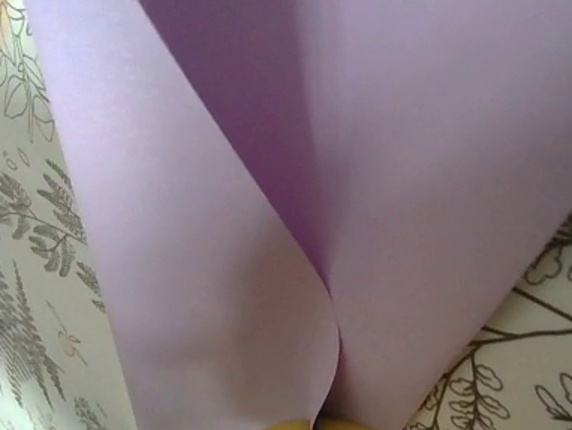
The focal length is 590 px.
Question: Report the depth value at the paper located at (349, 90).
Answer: ~6.4 cm

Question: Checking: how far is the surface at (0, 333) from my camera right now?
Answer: ~22.2 cm

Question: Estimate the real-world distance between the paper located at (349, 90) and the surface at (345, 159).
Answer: ~0.8 cm

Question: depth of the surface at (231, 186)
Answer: ~8.4 cm

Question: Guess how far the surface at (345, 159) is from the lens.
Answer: ~6.8 cm

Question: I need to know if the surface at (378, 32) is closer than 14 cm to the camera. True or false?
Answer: True

